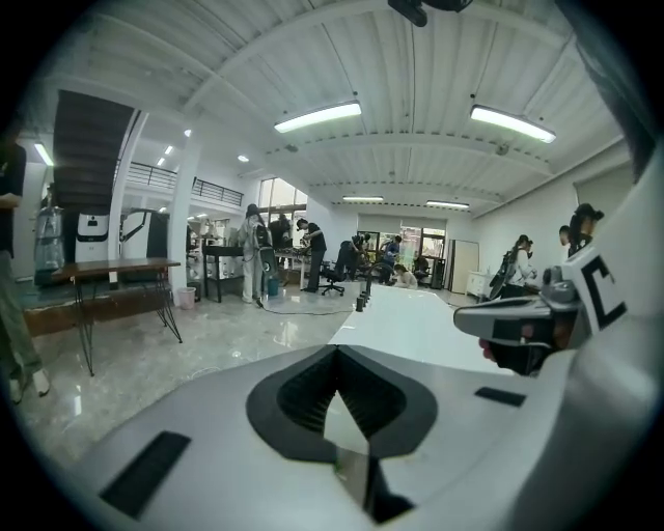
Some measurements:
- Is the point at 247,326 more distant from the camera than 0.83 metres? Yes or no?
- Yes.
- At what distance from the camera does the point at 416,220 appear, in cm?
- 486.6 centimetres.
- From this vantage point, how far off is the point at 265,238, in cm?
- 232.5 centimetres.
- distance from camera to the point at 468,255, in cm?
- 438.6 centimetres.
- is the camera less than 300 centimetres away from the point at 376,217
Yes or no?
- No.
